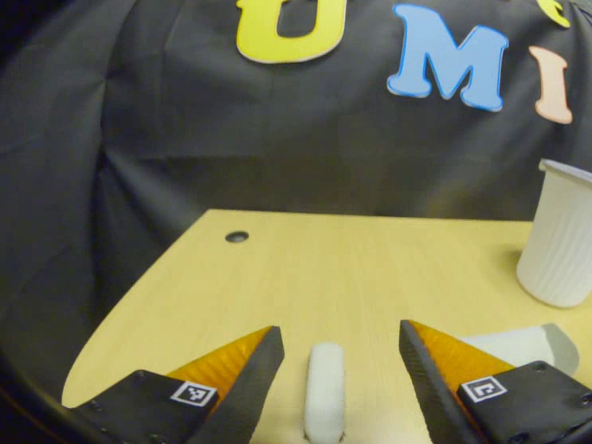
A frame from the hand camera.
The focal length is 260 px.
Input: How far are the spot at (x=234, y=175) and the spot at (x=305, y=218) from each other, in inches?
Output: 9.0in
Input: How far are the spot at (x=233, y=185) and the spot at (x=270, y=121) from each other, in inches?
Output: 8.5in
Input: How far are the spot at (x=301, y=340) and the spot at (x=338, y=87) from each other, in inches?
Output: 21.4in
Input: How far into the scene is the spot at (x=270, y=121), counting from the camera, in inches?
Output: 21.6in
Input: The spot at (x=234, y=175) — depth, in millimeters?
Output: 645mm
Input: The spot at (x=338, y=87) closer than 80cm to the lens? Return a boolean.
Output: true
